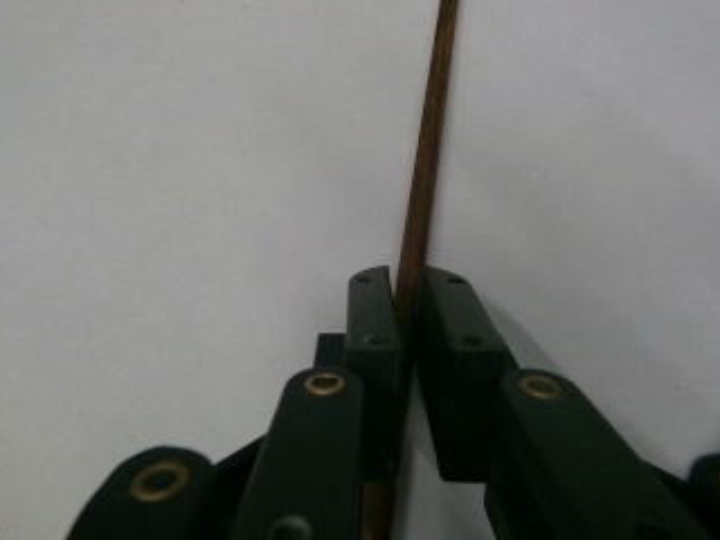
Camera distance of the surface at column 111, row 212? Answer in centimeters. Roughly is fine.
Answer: 13
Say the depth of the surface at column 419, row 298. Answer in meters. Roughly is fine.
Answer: 0.09
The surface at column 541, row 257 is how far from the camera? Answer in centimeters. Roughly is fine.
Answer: 11
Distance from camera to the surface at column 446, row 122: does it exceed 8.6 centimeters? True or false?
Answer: true
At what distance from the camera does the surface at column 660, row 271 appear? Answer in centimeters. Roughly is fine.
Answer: 11
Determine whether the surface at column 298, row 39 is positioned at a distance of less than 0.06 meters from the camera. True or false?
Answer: false
